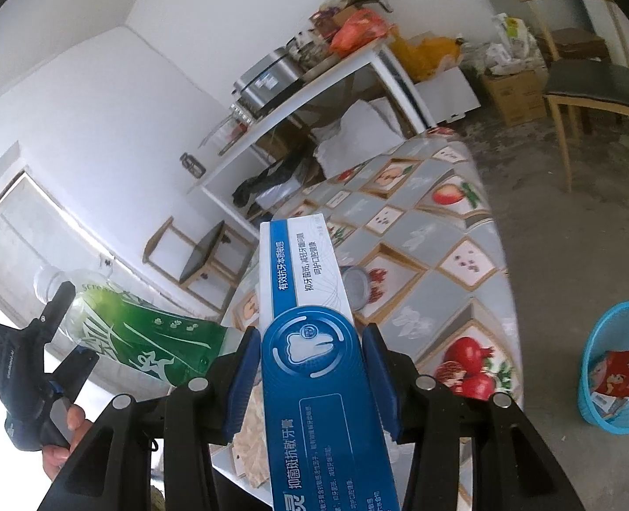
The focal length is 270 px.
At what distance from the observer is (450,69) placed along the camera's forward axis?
3.837 ft

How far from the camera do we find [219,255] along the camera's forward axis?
5.419 ft

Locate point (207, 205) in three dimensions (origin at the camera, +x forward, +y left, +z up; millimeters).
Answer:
(1975, 835, 400)

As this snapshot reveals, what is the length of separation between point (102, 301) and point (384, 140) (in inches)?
58.78

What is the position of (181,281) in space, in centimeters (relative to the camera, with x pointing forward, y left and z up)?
(154.2, 83.2, -15.9)

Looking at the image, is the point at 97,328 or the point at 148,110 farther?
the point at 148,110

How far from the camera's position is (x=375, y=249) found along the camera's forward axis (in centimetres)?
44.3

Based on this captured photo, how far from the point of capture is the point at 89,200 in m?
1.318

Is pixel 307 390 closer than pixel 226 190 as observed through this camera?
Yes

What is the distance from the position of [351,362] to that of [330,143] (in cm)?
143.1

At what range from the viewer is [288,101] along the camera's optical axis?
33.00 inches

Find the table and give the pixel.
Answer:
[458, 284]

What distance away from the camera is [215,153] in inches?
53.10

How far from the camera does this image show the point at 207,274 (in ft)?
5.022

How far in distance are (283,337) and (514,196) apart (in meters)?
1.090

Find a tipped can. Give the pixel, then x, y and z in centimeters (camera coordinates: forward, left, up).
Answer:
[359,284], at (40.4, -6.8, -4.3)

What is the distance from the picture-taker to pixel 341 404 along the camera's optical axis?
91 millimetres

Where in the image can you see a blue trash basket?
(620, 367)

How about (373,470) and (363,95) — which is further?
(363,95)

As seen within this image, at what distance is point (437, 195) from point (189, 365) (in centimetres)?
42.3
